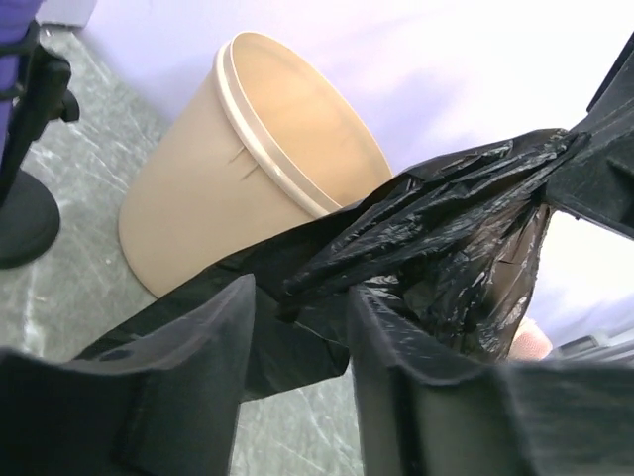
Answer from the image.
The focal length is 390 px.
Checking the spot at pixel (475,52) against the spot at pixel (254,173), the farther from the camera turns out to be the spot at pixel (475,52).
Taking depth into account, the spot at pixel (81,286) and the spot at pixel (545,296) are 70.4 cm apart.
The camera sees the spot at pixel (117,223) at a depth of 44.7 cm.
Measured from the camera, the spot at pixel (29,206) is 36.6 cm away.
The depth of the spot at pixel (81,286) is 38.0 cm.
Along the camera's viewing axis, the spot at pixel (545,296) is 67.7 cm out.
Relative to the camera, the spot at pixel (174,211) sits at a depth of 35.9 cm.
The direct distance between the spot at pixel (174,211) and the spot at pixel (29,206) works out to 14.3 cm.
